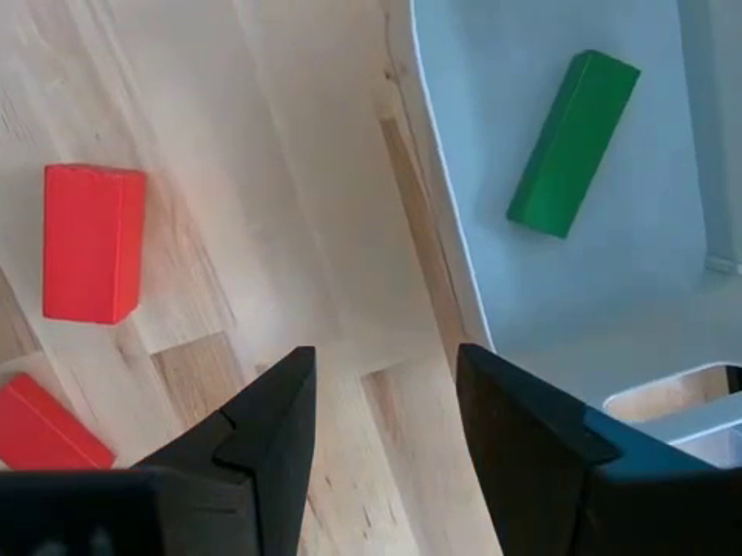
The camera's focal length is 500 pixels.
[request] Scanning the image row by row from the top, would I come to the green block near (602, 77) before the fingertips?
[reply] yes
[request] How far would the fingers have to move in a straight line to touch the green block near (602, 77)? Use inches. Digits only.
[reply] 6.7
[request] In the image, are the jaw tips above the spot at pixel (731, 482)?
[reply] yes
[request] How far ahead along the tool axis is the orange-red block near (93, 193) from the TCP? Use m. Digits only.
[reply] 0.091
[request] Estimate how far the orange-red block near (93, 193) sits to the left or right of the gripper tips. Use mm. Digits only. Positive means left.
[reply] 106
